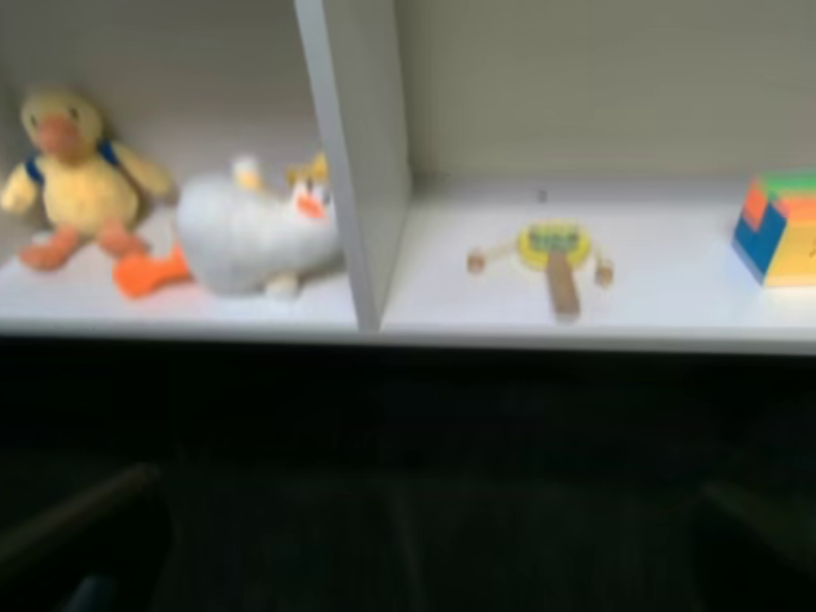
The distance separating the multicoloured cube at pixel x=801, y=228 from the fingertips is 328 millimeters.
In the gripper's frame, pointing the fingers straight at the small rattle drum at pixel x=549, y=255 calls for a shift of 74 millimeters right and 76 millimeters down.
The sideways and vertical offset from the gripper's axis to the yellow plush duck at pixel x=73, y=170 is 284 millimeters left and 32 millimeters down.
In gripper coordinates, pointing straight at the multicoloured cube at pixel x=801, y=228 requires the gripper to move down.
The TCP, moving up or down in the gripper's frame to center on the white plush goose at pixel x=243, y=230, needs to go 45 millimeters down.
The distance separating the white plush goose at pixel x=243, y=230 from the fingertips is 282 millimeters.
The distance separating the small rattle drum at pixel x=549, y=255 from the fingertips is 308 millimeters.
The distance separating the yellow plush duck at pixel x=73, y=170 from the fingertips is 448 millimeters.
